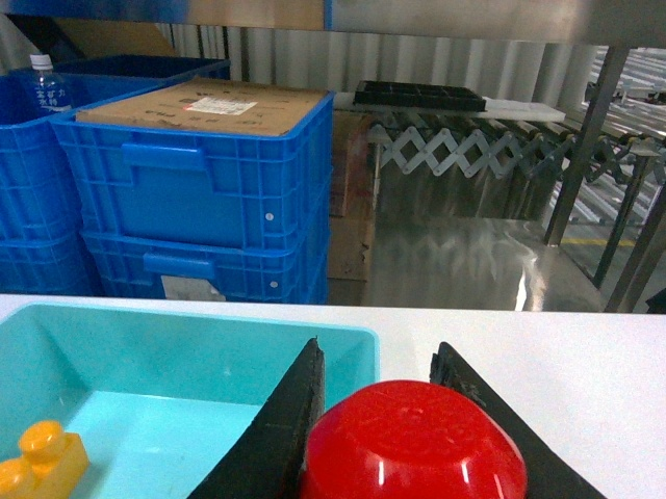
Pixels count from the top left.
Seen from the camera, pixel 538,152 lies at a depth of 144 centimetres.
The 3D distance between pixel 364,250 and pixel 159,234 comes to 55 centimetres.
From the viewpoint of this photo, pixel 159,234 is 59 centimetres away.
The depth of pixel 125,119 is 55 centimetres.
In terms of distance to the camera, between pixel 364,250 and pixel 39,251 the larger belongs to pixel 364,250.
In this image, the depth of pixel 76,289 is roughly 63 centimetres.
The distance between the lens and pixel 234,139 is 50 centimetres.
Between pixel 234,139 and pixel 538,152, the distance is 127 centimetres.
